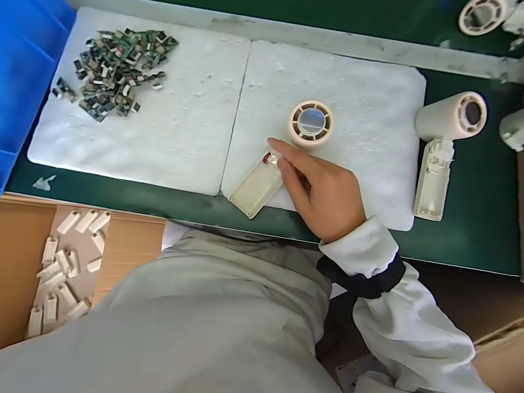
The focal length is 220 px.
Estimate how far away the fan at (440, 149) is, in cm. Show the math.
Edges: (472, 91), (415, 216)
Actual size ≈ 18.2 cm
Size in pixels = sqrt((472 - 415)^2 + (216 - 91)^2) = 137 px
Distance from the camera = focal length * actual size / size in pixels = 220 * 18.2 / 137 = 29.2 cm
